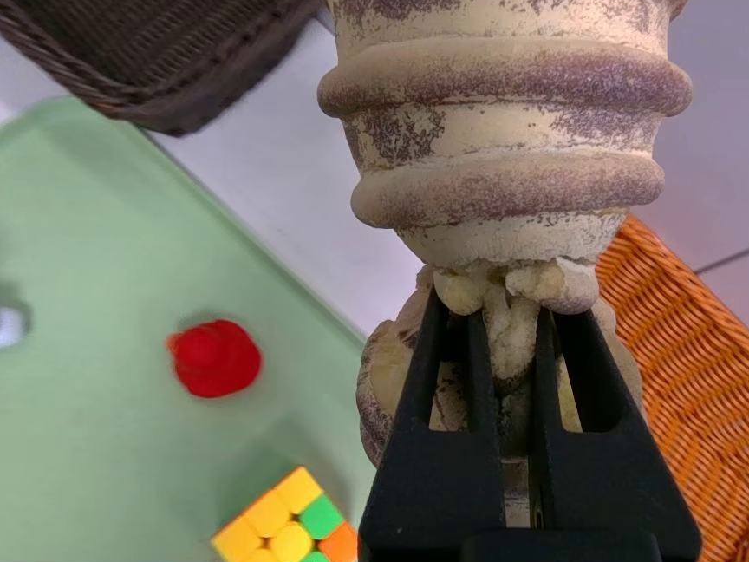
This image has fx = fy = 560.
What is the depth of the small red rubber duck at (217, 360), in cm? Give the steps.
True span ≈ 4.3 cm
Edges: (205, 323), (228, 393)
Span in pixels = √((228 − 205)² + (393 − 323)²) = 74 px
Depth = focal length × true span ÷ span in pixels = 560 × 4.3 ÷ 74 = 32.5 cm
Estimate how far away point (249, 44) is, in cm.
30.4
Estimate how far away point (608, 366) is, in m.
0.087
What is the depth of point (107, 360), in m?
0.326
